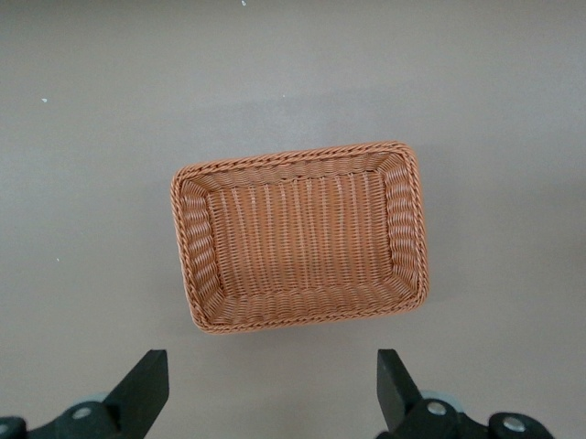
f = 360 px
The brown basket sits 54.6 centimeters from the camera.
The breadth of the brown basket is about 33.3 centimeters.
